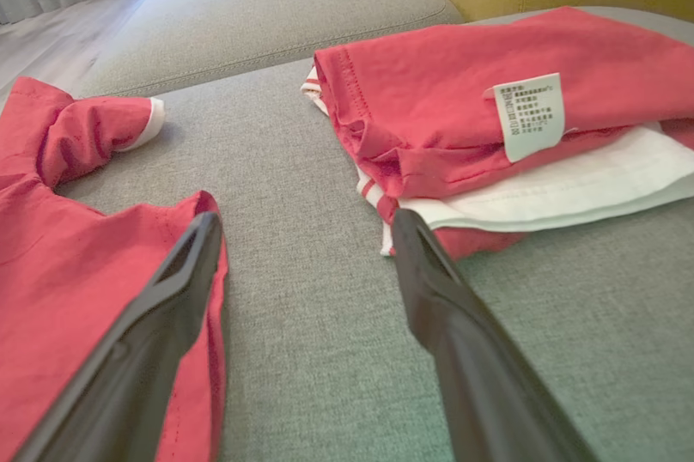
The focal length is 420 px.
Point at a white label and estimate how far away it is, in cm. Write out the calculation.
Location: (526, 99)
Edges: (525, 80), (539, 149)
Apparent size = √((539 − 525)² + (149 − 80)²) = 70 px
Real size ≈ 3.0 cm
Depth = focal length × real size / apparent size = 420 × 3.0 / 70 = 18.0 cm
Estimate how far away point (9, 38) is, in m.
2.786
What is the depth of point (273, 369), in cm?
14.7
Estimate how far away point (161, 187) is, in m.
0.242
